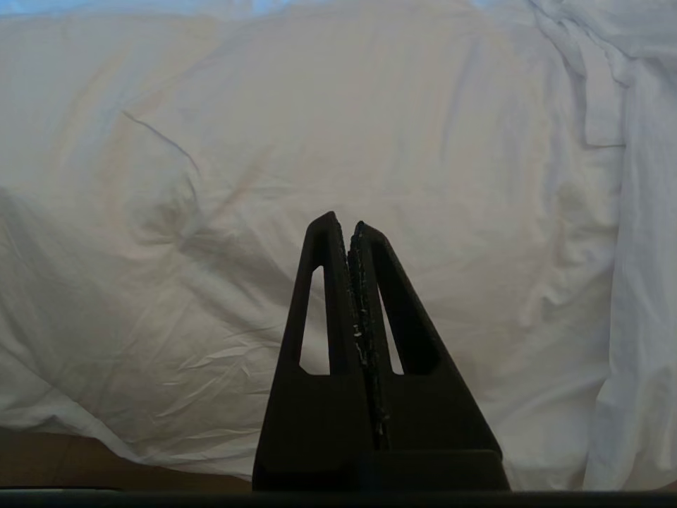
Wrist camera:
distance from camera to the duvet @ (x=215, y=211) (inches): 14
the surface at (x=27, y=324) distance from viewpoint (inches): 15
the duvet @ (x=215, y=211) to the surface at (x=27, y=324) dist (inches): 8
